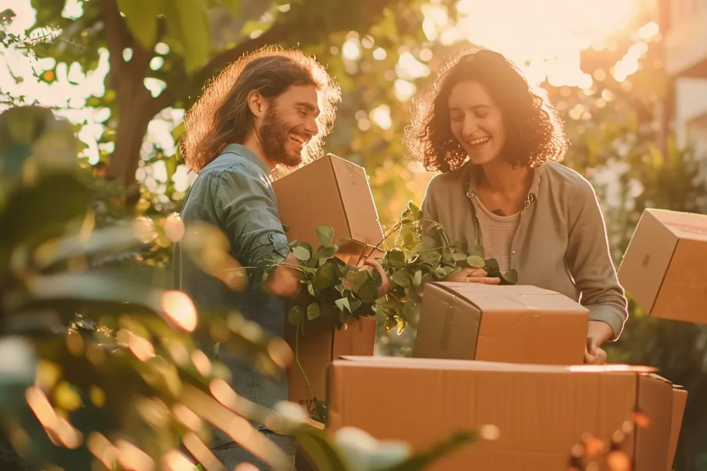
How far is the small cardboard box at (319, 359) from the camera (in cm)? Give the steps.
Endpoints: (287, 338), (375, 338)
Real size ≈ 18.8 cm
Apparent size = 375 - 287 = 88 px
Focal length ≈ 1150 px
Distance = focal length * real size / apparent size = 1150 * 18.8 / 88 = 245.7 cm
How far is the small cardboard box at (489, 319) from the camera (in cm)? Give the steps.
Endpoints: (418, 319), (587, 327)
Real size ≈ 32.6 cm
Apparent size = sqrt((587 - 418)^2 + (327 - 319)^2) = 169 px
Distance = focal length * real size / apparent size = 1150 * 32.6 / 169 = 221.8 cm
